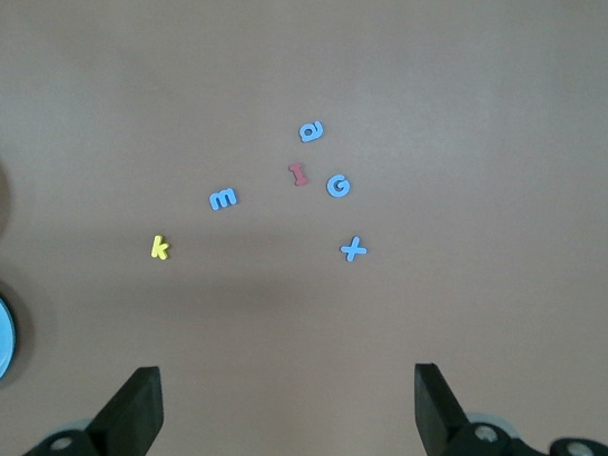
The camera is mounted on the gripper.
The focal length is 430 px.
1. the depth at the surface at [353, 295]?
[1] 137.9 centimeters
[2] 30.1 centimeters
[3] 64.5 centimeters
[3]
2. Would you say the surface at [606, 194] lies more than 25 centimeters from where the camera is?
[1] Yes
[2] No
[1]
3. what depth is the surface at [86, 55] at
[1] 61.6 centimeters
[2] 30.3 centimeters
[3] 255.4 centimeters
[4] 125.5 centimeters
[1]
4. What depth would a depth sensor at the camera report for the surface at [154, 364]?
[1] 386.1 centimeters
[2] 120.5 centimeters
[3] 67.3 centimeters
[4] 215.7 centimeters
[3]
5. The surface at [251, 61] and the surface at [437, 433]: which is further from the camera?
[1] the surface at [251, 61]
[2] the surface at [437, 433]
[1]
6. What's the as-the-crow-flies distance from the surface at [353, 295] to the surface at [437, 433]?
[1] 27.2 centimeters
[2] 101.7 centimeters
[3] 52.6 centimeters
[3]
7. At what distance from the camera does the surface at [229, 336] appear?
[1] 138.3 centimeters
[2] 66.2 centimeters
[2]
